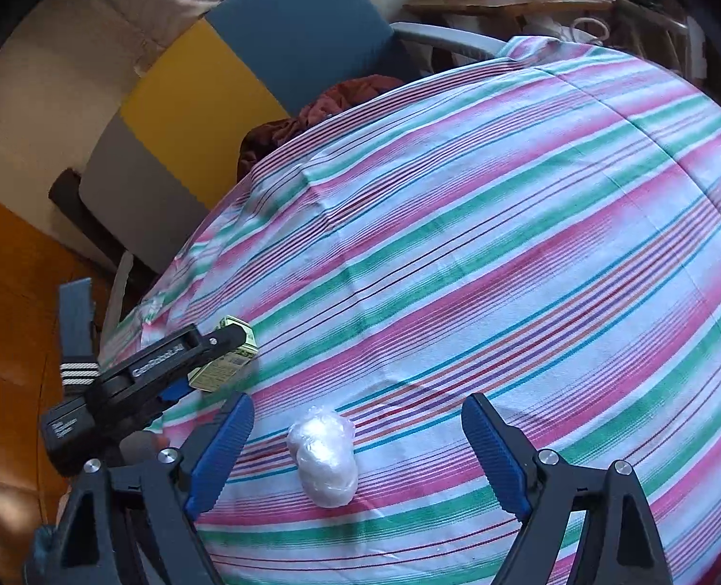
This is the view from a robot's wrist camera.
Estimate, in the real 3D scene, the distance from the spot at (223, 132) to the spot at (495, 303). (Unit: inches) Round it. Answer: about 33 in
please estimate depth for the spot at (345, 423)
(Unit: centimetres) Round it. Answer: about 16 cm
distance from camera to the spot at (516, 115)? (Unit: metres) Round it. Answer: about 0.23 m
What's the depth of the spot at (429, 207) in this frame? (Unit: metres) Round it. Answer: about 0.23 m
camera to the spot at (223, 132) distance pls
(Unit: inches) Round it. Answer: about 27 in
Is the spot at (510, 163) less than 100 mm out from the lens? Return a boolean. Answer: false
